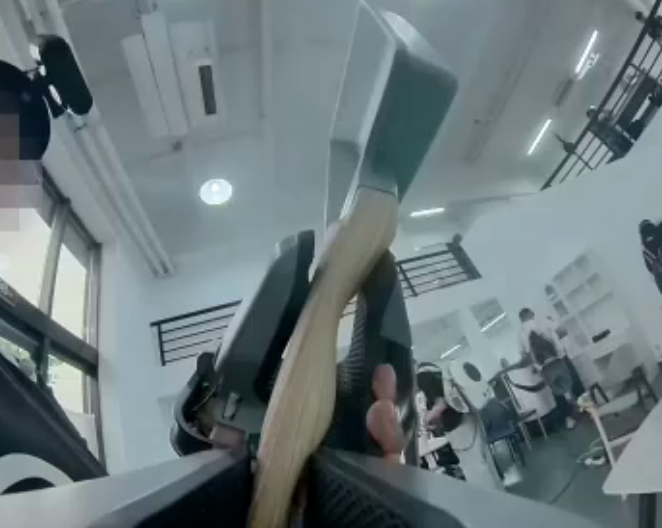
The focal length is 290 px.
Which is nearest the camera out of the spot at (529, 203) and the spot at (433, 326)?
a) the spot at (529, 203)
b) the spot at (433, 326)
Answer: a
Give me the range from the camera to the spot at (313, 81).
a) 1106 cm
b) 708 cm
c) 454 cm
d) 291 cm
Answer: c
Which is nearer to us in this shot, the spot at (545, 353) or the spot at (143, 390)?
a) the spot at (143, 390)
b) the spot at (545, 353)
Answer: a
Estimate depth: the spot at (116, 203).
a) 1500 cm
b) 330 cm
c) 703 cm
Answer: b
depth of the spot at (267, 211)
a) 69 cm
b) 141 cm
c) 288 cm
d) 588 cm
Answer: d
